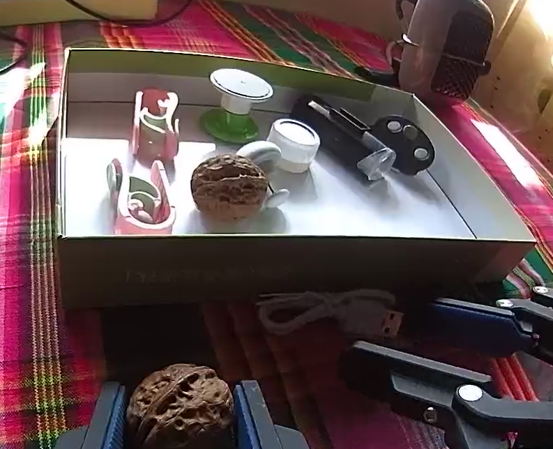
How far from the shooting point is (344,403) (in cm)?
14.3

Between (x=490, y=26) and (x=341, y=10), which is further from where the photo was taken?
(x=341, y=10)

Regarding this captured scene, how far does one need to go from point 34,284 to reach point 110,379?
0.047 metres

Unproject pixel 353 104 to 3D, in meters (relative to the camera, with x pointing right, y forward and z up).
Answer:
(0.057, 0.293, 0.084)

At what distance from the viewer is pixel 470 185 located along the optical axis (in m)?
0.261

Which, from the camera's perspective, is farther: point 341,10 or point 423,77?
point 341,10

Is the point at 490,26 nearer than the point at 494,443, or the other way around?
the point at 494,443

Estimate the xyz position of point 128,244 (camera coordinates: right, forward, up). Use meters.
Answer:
(-0.042, 0.118, -0.005)

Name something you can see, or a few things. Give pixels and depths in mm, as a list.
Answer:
- white cap (294, 143): 222 mm
- green-and-white stand (238, 104): 221 mm
- black cylinder (346, 139): 248 mm
- brown walnut (180, 411): 97 mm
- green-rimmed box (282, 268): 150 mm
- power strip (40, 3): 309 mm

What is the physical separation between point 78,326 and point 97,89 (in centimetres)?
14.9

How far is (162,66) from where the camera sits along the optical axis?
0.745ft

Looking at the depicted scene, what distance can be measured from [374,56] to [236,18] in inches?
7.12

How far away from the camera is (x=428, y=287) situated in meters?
0.200

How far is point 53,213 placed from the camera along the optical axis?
0.526ft

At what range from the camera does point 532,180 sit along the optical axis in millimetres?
404

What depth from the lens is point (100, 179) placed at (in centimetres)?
18.0

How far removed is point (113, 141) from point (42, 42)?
0.171 m

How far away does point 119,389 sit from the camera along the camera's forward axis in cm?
10.2
